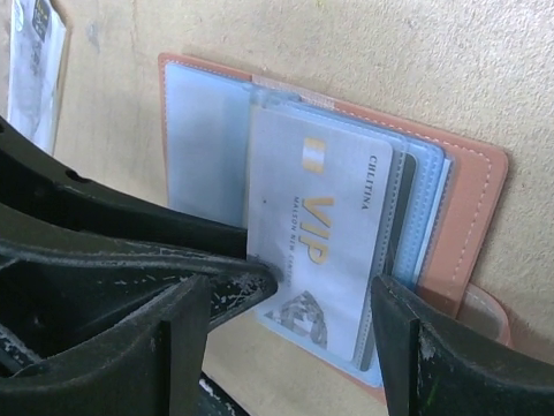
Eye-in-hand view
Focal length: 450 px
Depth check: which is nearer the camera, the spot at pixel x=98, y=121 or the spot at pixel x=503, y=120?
spot at pixel x=503, y=120

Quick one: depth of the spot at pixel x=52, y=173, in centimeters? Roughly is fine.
17

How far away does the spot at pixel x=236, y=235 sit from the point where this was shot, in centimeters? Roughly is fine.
19

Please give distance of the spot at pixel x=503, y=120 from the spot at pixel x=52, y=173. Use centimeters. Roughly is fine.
15

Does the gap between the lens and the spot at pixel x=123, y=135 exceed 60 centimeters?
No.

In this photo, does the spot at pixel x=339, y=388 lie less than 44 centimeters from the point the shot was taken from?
Yes.

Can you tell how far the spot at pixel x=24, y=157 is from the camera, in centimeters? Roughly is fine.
17

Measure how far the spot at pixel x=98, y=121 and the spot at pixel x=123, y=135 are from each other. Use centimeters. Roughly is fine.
3

